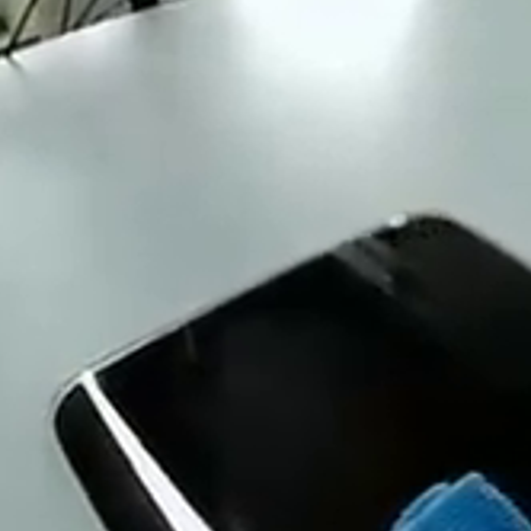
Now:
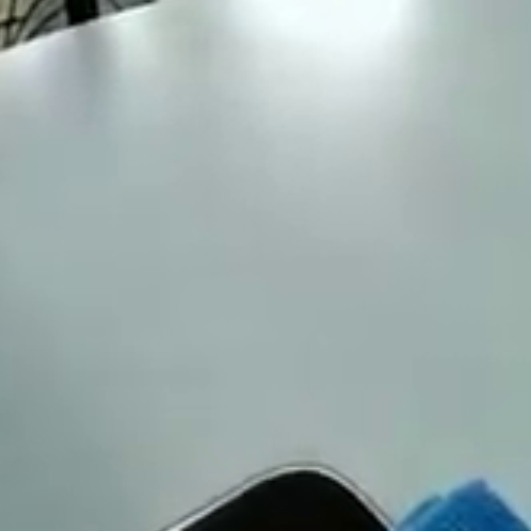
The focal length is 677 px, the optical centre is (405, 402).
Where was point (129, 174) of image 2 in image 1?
[281, 87]
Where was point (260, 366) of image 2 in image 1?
[419, 174]
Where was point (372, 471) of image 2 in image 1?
[505, 218]
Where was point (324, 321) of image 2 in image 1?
[454, 155]
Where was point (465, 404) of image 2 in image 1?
out of view
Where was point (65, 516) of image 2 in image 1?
[307, 242]
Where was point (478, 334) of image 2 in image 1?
out of view
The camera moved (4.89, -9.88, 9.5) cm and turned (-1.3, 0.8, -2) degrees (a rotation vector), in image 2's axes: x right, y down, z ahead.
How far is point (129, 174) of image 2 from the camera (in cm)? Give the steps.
Same point in image 1: (281, 87)
Lens distortion: too large to triangulate
Depth ≈ 26.7 cm
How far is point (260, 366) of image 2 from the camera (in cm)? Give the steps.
Same point in image 1: (419, 174)
Lens distortion: too large to triangulate
Depth ≈ 19.6 cm
